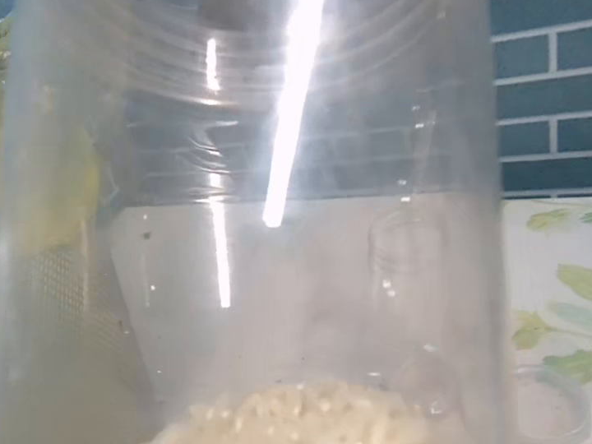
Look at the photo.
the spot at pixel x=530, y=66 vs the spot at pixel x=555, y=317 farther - The spot at pixel x=530, y=66.
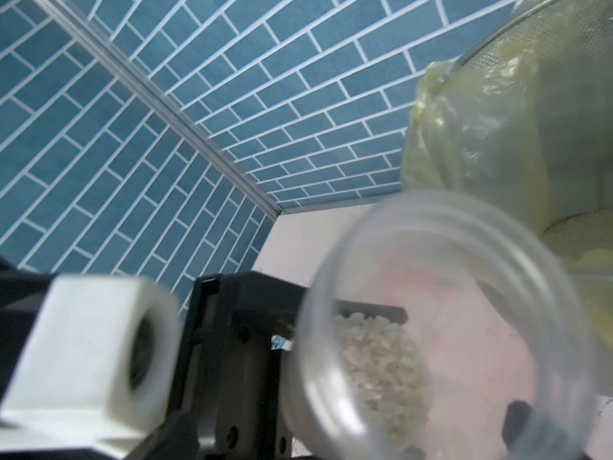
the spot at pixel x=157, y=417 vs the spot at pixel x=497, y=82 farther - The spot at pixel x=497, y=82.
